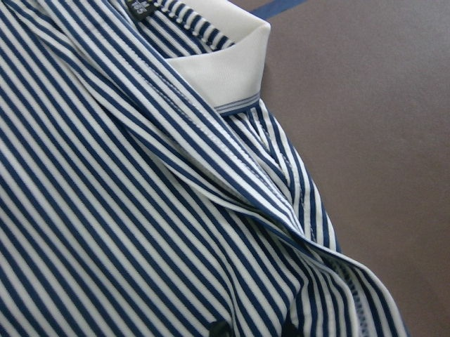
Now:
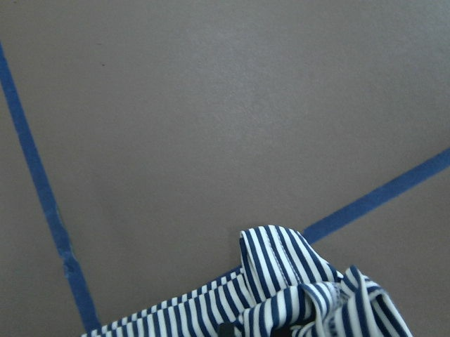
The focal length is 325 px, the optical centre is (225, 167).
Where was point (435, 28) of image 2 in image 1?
out of view
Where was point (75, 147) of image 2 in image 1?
out of view
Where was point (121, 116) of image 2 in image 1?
out of view
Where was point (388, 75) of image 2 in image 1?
out of view
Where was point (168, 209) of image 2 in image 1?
out of view
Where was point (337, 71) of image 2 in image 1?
out of view
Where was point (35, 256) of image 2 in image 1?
out of view
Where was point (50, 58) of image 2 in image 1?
out of view
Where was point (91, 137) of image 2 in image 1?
out of view
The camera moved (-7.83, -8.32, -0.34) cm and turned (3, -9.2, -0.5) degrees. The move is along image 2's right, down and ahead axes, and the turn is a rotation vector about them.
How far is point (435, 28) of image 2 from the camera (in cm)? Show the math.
Same point in image 1: out of view, so can't triangulate
Depth by eye ≈ 24.1 cm
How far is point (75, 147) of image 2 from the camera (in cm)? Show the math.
Same point in image 1: out of view, so can't triangulate
Depth by eye ≈ 23.4 cm
